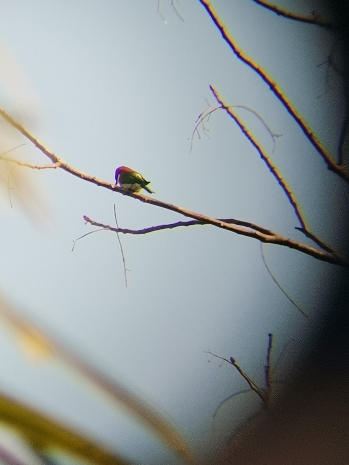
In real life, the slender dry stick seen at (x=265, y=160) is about 38cm long.
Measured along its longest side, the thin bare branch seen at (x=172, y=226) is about 33cm.
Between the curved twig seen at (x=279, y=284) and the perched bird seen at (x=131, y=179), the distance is 33cm.
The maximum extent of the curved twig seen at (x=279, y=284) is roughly 16cm.
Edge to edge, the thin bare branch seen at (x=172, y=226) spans 1cm.
